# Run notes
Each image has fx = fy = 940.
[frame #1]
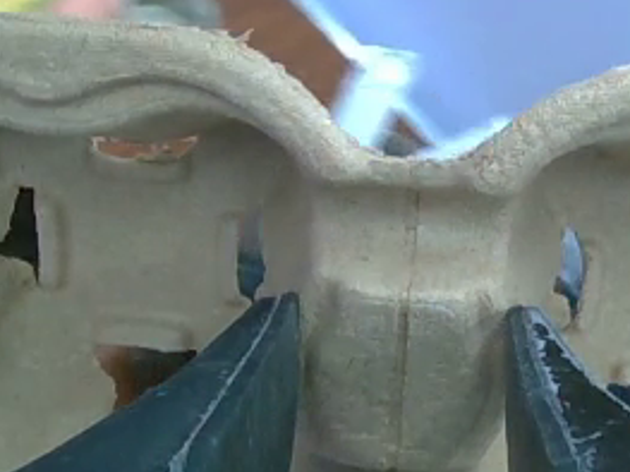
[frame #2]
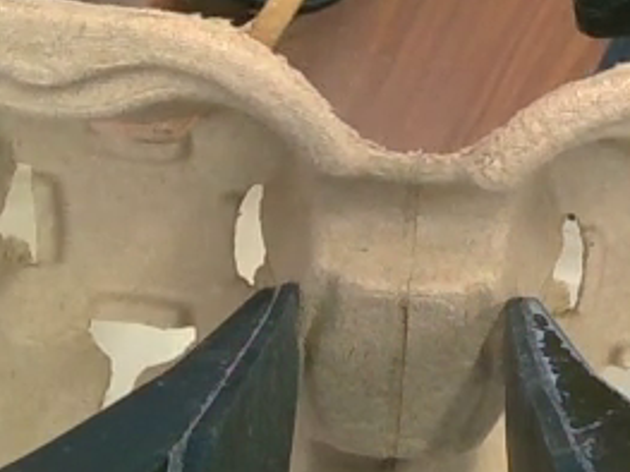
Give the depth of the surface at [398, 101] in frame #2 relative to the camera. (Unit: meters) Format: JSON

{"value_m": 0.527}

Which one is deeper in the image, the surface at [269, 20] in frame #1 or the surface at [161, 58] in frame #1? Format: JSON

{"value": "surface at [269, 20] in frame #1"}

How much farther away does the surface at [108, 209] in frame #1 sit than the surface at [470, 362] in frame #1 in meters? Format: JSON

{"value_m": 0.031}

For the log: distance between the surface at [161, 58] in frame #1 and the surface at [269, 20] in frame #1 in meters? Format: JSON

{"value_m": 0.727}

